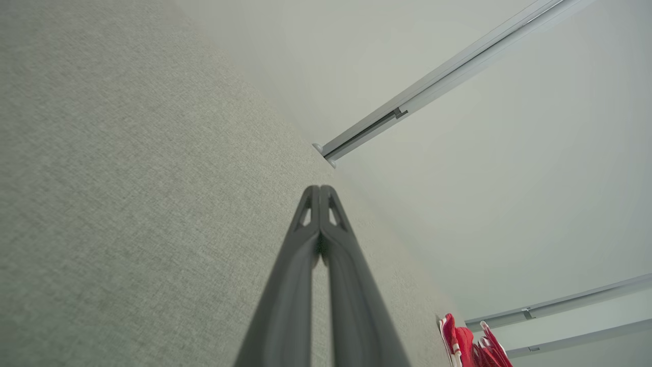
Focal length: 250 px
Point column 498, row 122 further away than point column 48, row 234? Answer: yes
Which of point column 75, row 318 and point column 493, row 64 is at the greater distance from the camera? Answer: The more distant is point column 493, row 64.
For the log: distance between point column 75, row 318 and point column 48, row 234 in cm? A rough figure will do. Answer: They're about 5 centimetres apart.
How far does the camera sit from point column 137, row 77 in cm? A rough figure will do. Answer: Roughly 22 centimetres.
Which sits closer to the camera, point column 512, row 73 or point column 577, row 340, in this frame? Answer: Point column 512, row 73 sits closer.
